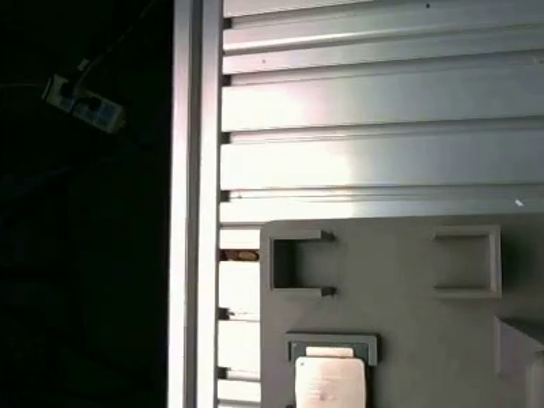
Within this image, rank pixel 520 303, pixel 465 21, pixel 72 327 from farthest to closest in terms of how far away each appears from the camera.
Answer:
pixel 72 327
pixel 465 21
pixel 520 303

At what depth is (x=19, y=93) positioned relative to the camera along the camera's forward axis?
140.0 cm

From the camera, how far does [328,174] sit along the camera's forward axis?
13.85 inches

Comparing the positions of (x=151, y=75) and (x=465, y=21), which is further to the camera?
(x=151, y=75)

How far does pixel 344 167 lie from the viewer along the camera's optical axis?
350mm

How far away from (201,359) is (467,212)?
0.641 feet

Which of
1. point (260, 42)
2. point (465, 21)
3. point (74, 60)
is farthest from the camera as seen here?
point (74, 60)

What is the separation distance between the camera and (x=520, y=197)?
320 mm

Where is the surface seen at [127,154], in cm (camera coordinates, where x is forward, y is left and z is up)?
(129.6, 34.7, 11.7)

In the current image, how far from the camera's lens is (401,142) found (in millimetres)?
342

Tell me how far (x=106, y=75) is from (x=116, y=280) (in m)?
0.504

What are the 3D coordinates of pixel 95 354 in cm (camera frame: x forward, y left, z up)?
(125.0, 42.1, -35.8)

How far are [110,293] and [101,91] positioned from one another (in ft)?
1.618

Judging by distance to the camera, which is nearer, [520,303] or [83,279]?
[520,303]

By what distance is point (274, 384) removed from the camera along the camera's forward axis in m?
0.338

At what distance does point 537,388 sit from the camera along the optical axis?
178 mm

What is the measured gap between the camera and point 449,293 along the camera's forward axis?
280mm

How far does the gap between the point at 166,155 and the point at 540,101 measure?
1030 mm

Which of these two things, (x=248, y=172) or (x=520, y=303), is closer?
(x=520, y=303)

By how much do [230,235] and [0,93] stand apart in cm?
129.4

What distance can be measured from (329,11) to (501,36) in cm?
10.7

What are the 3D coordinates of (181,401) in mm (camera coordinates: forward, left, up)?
(355, 62, -135)

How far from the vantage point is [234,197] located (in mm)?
368
